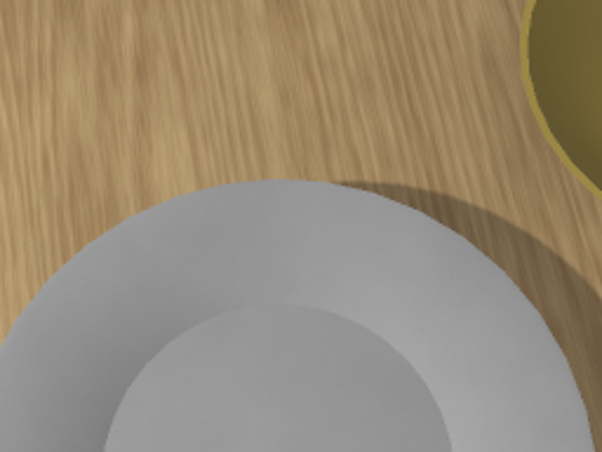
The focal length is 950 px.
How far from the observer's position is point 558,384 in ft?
1.102

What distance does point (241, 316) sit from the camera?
14.05 inches

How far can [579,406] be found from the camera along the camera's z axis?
332 mm

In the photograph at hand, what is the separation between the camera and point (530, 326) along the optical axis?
1.129ft

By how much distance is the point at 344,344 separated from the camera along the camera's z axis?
0.352 meters

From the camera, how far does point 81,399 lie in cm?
34.0

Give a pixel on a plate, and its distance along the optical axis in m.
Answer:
(288,408), 0.343 m

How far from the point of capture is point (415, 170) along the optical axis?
0.385 metres

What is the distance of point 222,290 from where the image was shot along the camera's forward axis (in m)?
0.358
